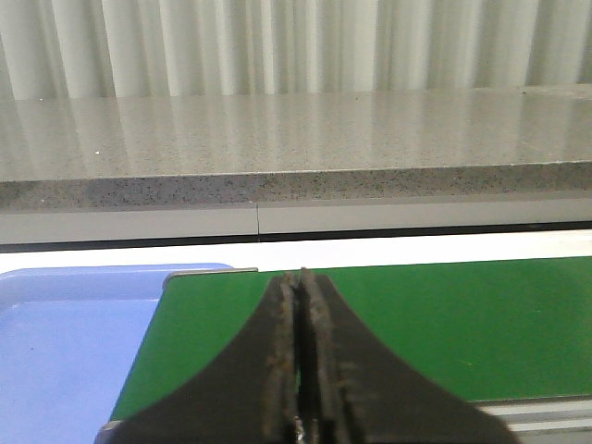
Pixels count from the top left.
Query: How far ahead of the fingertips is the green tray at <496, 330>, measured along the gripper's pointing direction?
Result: 15.6 cm
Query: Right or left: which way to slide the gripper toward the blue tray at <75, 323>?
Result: Left
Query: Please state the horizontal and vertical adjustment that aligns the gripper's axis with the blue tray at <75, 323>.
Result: 19.1 cm to the left; 16.9 cm down
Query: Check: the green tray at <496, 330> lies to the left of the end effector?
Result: Nope
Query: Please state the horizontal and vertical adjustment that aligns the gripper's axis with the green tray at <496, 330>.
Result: 13.4 cm to the right; 11.3 cm down
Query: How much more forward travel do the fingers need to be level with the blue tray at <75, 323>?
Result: 24.8 cm
